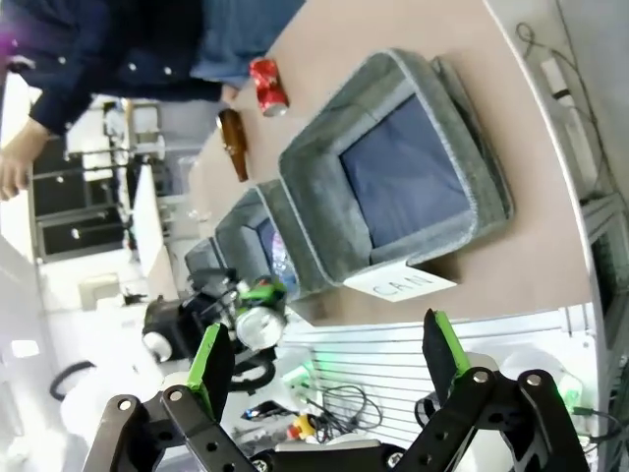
Give a pixel on any basket, and its distance along the optical axis in cm. If something is missing from the image, reply "NOT_FOUND".

(461, 147), 32.0 centimetres

Find the red can. Give the pixel, then the depth in cm. If something is missing from the image, reply "NOT_FOUND".

(267, 84), 67.2 centimetres

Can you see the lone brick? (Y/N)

N

Am I right that the point at (387, 379) is closer to the camera than the point at (552, 205), or not? (Y/N)

N

Do you see a brown bottle anywhere? (Y/N)

Y

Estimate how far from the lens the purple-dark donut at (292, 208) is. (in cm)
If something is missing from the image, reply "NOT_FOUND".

NOT_FOUND

So how far away from us is the table at (382, 39) in this picture? (in cm)
If something is missing from the image, reply "NOT_FOUND".

45.8 centimetres

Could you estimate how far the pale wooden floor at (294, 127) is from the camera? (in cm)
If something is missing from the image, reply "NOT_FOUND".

NOT_FOUND

